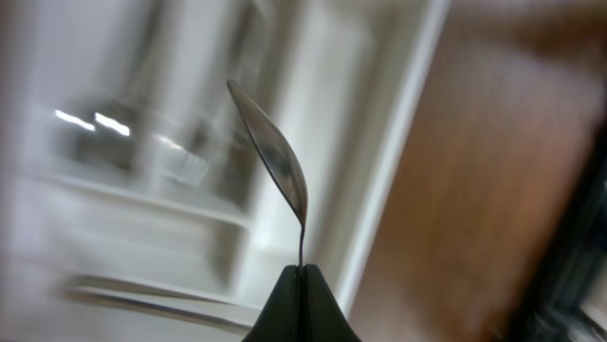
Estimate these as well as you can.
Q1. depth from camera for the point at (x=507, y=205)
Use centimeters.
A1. Roughly 34.0 centimeters

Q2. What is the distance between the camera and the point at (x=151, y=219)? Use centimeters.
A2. Roughly 32.9 centimeters

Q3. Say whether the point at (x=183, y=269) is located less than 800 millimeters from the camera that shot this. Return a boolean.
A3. True

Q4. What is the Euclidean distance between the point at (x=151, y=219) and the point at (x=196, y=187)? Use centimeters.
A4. Roughly 6.4 centimeters

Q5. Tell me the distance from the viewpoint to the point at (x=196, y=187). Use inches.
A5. Roughly 12.6 inches

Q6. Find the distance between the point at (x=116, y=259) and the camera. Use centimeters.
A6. Roughly 33.5 centimeters

